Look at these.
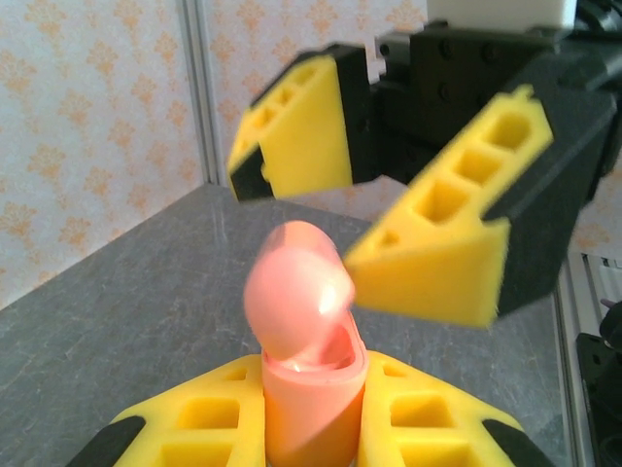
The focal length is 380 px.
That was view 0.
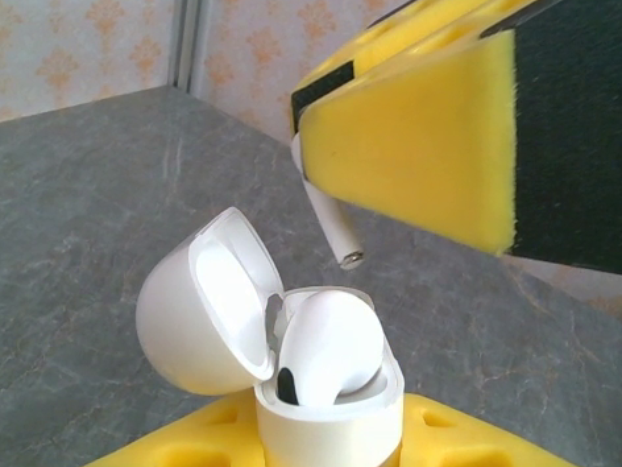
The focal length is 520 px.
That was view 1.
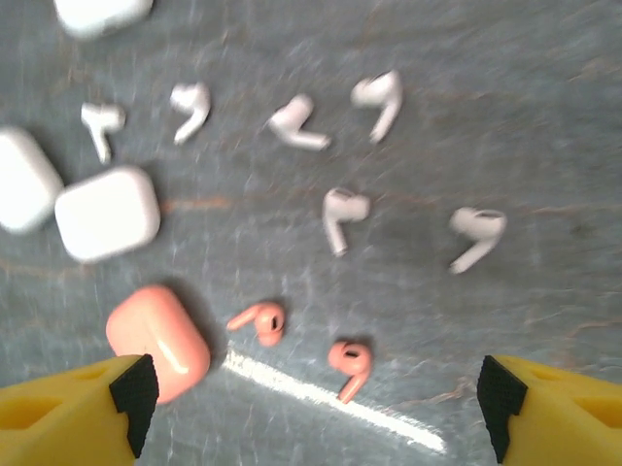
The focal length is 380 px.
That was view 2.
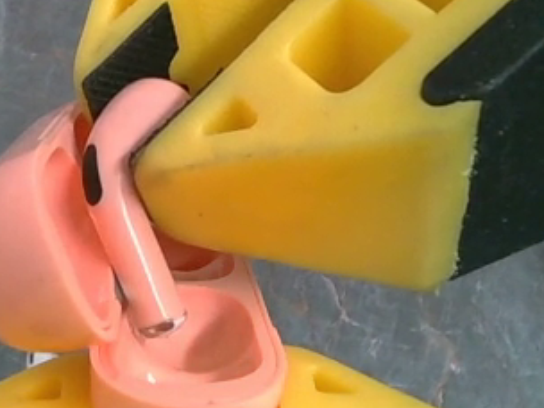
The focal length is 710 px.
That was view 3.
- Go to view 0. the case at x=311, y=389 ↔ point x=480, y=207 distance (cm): 5.2
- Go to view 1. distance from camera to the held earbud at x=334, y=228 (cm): 10.5
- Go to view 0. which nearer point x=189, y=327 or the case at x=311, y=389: case at x=311, y=389
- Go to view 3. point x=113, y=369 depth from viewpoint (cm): 7.1
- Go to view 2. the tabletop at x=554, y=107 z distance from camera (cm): 17.8
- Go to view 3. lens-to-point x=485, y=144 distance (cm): 7.4
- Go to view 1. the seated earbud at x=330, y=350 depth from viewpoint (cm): 7.0
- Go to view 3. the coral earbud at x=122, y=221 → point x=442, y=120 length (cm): 3.6
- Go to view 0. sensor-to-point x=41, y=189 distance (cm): 57.2
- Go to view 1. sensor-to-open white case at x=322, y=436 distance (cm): 6.4
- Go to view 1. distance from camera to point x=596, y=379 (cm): 48.2
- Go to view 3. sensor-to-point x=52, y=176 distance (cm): 7.4
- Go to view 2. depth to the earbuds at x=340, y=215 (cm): 18.9
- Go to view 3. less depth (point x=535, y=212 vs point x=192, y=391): point x=192, y=391
